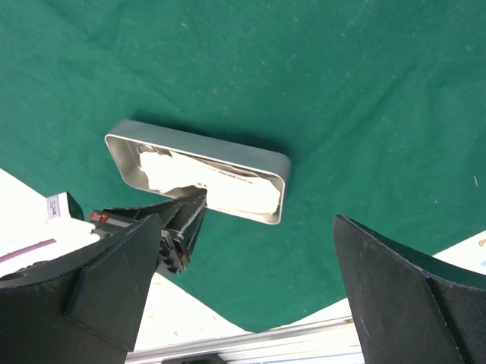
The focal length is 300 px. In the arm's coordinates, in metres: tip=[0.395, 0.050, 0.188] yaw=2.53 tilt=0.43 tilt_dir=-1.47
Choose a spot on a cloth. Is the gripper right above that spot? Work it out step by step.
Cloth: at (365, 90)
Spot straight below the gripper: (299, 115)
Error right in the image ≈ 0.056 m
Error up in the image ≈ 0.028 m
Image right, in the arm's axes = (cos(yaw), sin(yaw)) = (cos(2.53), sin(2.53)) = (-0.819, 0.574)
Image up, in the arm's axes = (-sin(yaw), cos(yaw)) = (-0.574, -0.819)
Move = error right * image right + error up * image up = 0.056 * (-0.819, 0.574) + 0.028 * (-0.574, -0.819) = (-0.062, 0.009) m
Target = tip + move = (0.395, 0.050) + (-0.062, 0.009) = (0.333, 0.059) m
Length of the move = sqrt((-0.062)^2 + 0.009^2) = 0.063 m
Lined up (within 0.02 m)? 0.063 >= 0.02, so no
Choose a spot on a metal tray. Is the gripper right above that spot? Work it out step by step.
Metal tray: at (130, 136)
Spot straight below the gripper: (299, 115)
Error right in the image ≈ -0.168 m
Error up in the image ≈ -0.025 m
Image right, in the arm's axes = (cos(yaw), sin(yaw)) = (cos(2.53), sin(2.53)) = (-0.819, 0.574)
Image up, in the arm's axes = (-sin(yaw), cos(yaw)) = (-0.574, -0.819)
Move = error right * image right + error up * image up = -0.168 * (-0.819, 0.574) + (-0.025) * (-0.574, -0.819) = (0.152, -0.076) m
Target = tip + move = (0.395, 0.050) + (0.152, -0.076) = (0.547, -0.026) m
Length of the move = sqrt(0.152^2 + (-0.076)^2) = 0.170 m
Lined up (within 0.02 m)? 0.170 >= 0.02, so no
